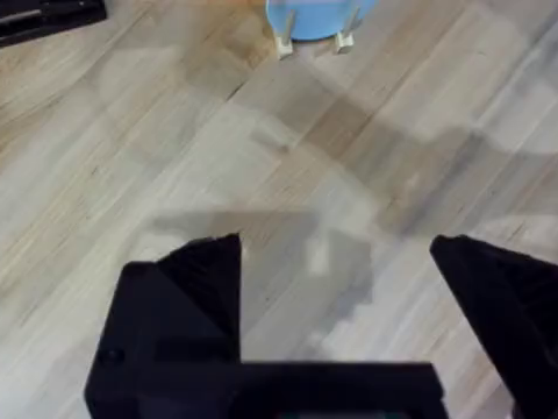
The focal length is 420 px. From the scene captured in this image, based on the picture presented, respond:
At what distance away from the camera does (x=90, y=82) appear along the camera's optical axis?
45.1 centimetres

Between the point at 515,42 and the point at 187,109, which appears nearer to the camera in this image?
the point at 187,109

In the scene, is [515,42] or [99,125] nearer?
[99,125]

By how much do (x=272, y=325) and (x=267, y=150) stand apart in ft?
0.613

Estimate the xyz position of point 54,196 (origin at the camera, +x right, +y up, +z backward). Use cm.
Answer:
(-23.9, 1.4, -43.2)

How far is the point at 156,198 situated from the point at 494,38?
16.80 inches

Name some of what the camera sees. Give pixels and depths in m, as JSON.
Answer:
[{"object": "black stapler", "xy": [5, 18], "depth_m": 0.416}]

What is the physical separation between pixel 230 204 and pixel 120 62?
0.201 m

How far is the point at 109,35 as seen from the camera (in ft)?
1.510

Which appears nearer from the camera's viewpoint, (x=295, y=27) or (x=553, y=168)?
(x=295, y=27)

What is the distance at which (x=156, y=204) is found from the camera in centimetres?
44.4

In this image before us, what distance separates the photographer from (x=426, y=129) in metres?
0.491

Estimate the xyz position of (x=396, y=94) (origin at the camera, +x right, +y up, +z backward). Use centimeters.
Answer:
(13.1, 12.9, -49.2)

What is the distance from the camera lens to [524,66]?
514 mm

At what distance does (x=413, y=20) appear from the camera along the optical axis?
1.659 feet

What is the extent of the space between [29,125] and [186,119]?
0.170 meters

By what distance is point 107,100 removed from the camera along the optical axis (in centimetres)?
45.1

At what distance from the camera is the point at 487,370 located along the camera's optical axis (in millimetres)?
465
